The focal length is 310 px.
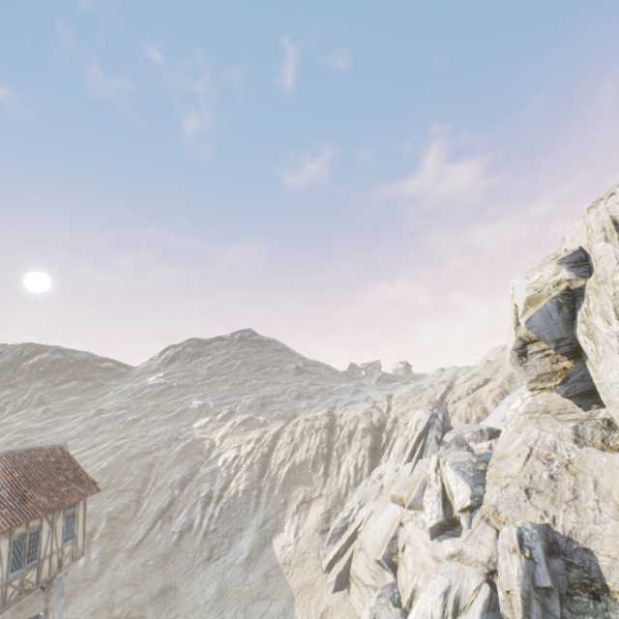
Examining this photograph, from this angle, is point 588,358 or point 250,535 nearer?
point 588,358

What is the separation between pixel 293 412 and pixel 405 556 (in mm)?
42627

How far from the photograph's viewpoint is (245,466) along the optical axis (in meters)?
43.4

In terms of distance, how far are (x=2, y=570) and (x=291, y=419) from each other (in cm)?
4890

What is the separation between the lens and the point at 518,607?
13047 millimetres

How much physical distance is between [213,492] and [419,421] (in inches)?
1094

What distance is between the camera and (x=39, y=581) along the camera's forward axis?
1392 cm

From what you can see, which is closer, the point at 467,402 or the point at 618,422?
the point at 618,422

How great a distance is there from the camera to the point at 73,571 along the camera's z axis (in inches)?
1179

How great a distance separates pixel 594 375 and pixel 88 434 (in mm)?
77979

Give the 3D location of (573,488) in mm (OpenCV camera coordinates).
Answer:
(12767, 8691, 14992)

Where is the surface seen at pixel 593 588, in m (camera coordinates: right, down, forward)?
(11.39, 11.20, 12.42)

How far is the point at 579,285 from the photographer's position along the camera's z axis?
17.0 meters

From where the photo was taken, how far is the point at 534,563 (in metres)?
13.4

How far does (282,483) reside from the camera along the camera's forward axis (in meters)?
39.0

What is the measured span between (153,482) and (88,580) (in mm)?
14082

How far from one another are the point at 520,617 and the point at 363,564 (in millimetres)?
13527

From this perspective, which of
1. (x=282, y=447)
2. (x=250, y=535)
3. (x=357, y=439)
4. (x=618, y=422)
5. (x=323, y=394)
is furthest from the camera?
(x=323, y=394)

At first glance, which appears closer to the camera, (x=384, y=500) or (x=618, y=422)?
(x=618, y=422)

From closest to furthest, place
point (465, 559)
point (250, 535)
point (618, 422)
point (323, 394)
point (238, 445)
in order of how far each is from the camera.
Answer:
point (618, 422), point (465, 559), point (250, 535), point (238, 445), point (323, 394)

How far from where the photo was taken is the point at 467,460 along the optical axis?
2162cm

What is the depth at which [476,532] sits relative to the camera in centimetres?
1747

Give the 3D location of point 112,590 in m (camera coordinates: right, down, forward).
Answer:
(-17.63, 25.16, 27.72)
